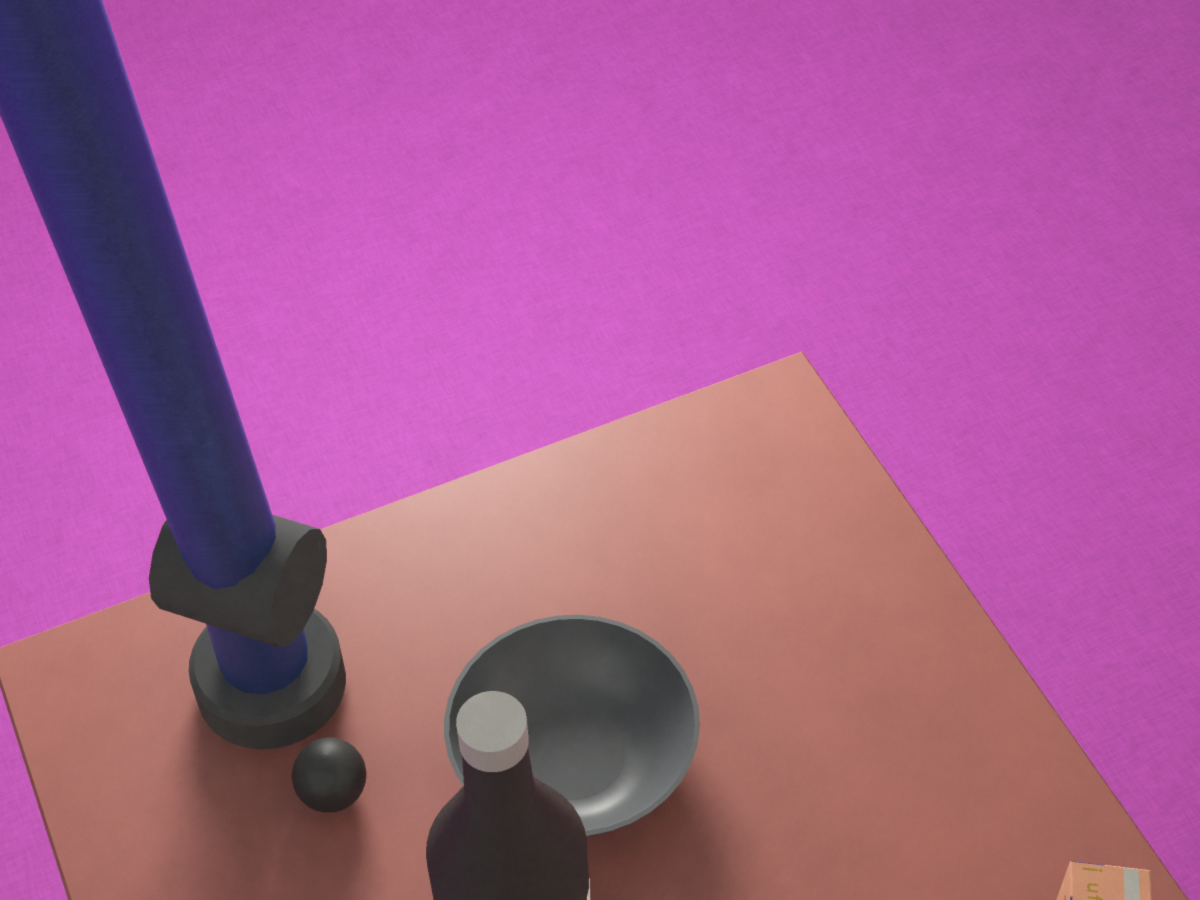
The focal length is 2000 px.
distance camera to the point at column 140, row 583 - 2.178 metres.
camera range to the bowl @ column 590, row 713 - 1.196 metres.
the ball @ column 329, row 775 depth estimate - 1.133 metres.
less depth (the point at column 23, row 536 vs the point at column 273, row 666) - The point at column 273, row 666.
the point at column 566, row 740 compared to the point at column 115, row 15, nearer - The point at column 566, row 740.
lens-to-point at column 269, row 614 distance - 1.081 metres.
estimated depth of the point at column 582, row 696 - 1.203 metres.
